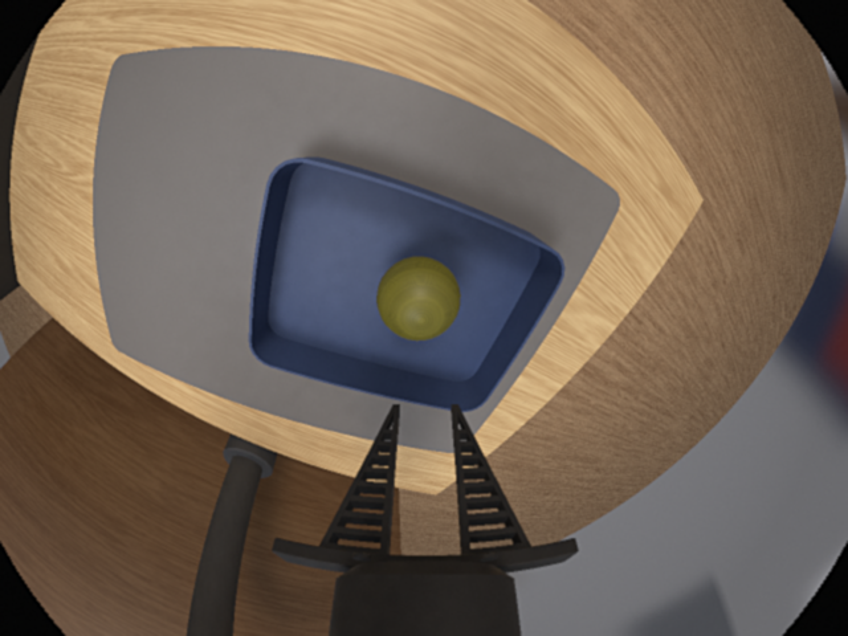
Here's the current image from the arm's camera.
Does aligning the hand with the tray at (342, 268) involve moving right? no
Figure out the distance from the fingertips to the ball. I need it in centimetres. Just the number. 8.4
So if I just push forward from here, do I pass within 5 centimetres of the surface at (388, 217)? no
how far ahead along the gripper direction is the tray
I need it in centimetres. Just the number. 14.0
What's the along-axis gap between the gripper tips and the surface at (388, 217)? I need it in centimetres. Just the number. 14.3
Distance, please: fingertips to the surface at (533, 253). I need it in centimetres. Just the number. 18.5
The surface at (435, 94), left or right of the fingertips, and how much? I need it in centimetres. right 0.7
